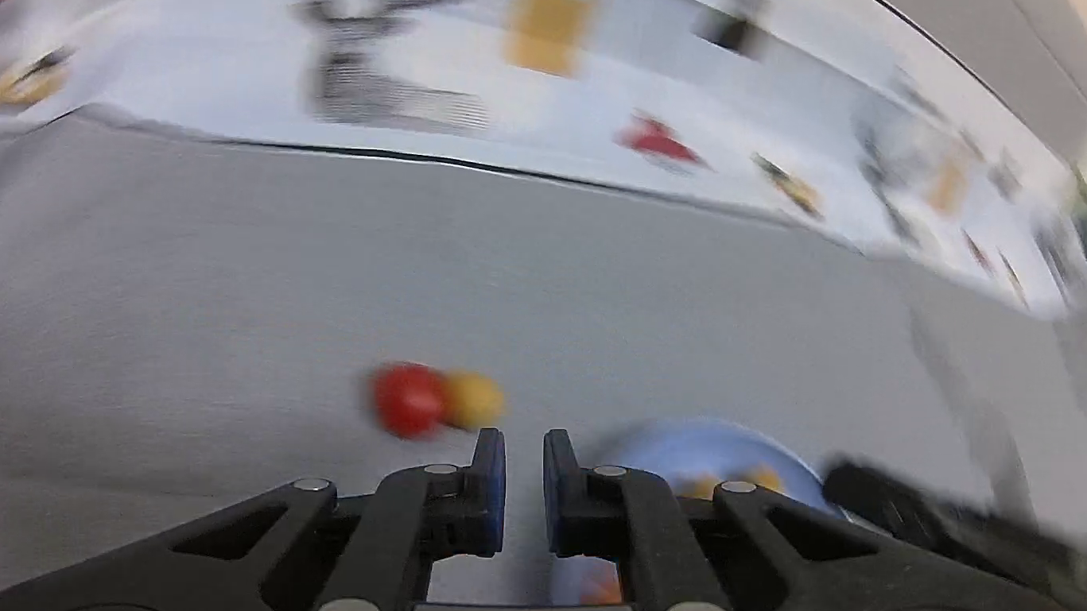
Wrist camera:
Horizontal move in the image needed to bring the grey cloth seen at (146, 333) to the yellow fruit seen at (473, 398): right.
In this photo, the way the grey cloth seen at (146, 333) must go, left or right, to reach the red tomato seen at (407, 394) is right.
